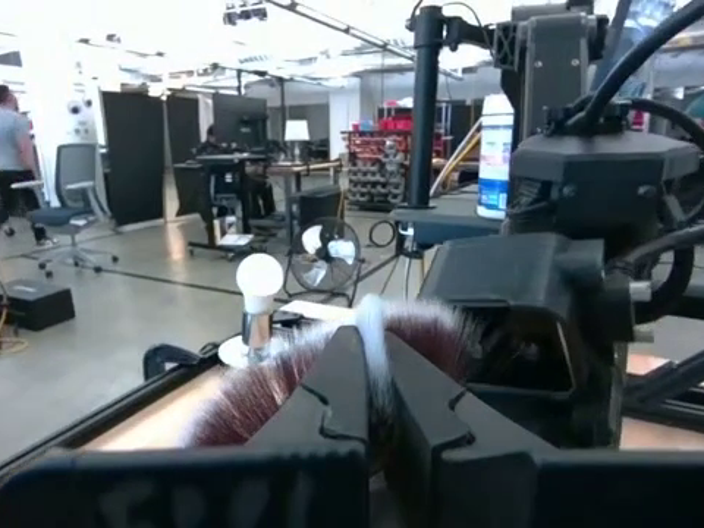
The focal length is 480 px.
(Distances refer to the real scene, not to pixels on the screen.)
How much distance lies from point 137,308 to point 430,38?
9.304 ft

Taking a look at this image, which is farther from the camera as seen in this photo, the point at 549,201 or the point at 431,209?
the point at 431,209

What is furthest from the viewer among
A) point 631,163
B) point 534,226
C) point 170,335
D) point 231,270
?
point 231,270

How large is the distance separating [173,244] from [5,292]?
215.1 centimetres

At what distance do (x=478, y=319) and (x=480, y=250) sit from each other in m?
0.026

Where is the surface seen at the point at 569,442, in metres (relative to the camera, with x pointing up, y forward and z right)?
(-0.058, 0.156, 0.071)

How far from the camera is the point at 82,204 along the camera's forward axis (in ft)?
13.093

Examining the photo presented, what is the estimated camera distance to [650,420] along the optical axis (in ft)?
1.680

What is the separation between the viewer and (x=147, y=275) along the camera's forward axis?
12.749ft

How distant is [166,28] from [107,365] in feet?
13.044

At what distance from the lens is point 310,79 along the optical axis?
4.945 meters

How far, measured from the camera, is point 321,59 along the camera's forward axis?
4915 millimetres

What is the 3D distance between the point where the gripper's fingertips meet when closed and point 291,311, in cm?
67.8

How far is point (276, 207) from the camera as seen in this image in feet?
15.578

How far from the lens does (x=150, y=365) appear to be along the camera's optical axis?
60.3cm

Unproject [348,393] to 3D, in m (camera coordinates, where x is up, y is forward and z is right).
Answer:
(-0.020, 0.073, -0.001)

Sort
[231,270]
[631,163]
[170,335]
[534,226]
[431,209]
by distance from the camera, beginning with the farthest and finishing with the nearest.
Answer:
[231,270]
[170,335]
[431,209]
[534,226]
[631,163]

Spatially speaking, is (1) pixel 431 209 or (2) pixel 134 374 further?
(2) pixel 134 374

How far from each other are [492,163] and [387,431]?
821 mm

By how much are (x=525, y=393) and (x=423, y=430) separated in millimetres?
109

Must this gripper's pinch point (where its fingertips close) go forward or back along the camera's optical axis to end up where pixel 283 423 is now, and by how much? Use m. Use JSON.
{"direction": "back", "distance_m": 0.046}

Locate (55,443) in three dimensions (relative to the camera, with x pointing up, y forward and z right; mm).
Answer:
(-176, 446, -291)

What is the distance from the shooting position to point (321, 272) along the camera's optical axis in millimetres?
3278

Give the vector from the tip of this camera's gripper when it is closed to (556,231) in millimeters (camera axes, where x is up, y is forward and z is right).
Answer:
(33, 86, 78)

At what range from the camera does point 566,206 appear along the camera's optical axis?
0.623 feet

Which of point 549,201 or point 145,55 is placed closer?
point 549,201

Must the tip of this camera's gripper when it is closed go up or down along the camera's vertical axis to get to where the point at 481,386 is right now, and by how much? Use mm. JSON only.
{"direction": "down", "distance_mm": 22}
